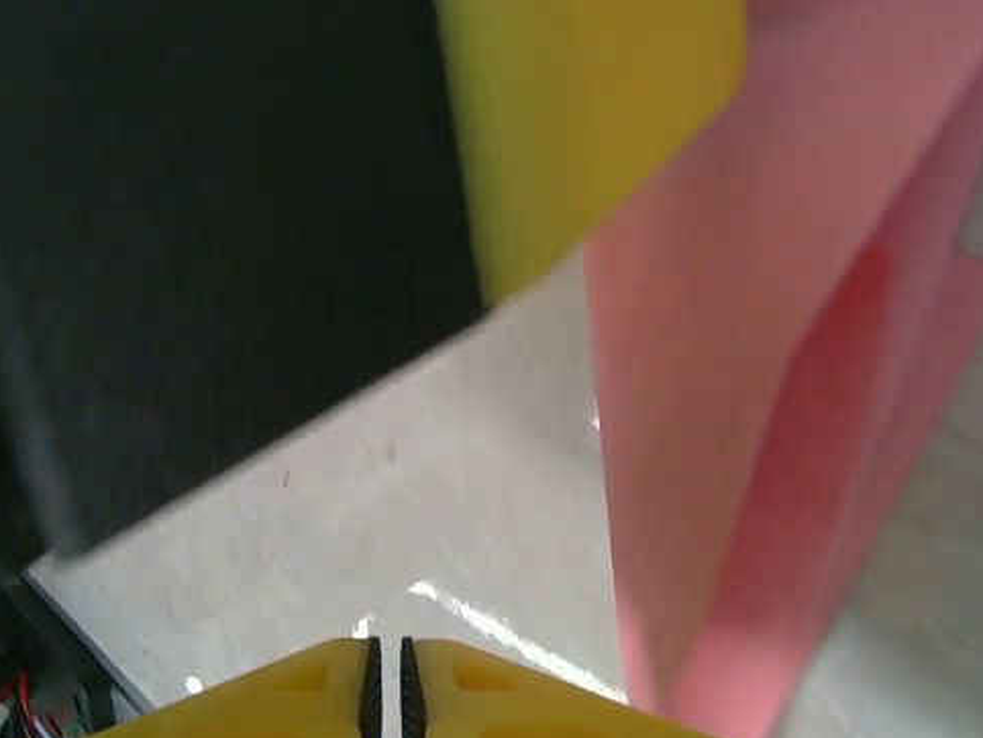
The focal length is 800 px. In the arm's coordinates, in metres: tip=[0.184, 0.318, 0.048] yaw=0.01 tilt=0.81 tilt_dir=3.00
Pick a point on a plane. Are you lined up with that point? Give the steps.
Plane: at (796, 394)
Spot straight below the gripper: (581, 547)
Gap right in the image ~ 0.025 m
Gap up in the image ~ 0.032 m
Image right, in the arm's axes = (cos(yaw), sin(yaw)) = (cos(0.01), sin(0.01)) = (1.000, 0.010)
Image up, in the arm's axes = (-sin(yaw), cos(yaw)) = (-0.010, 1.000)
Move = gap right * image right + gap up * image up = 0.025 * (1.000, 0.010) + 0.032 * (-0.010, 1.000) = (0.025, 0.032) m
Goal = tip + move = (0.184, 0.318) + (0.025, 0.032) = (0.209, 0.350) m
Length of the move = sqrt(0.025**2 + 0.032**2) = 0.041 m
Lined up (within 0.02 m)? 0.041 >= 0.02, so no
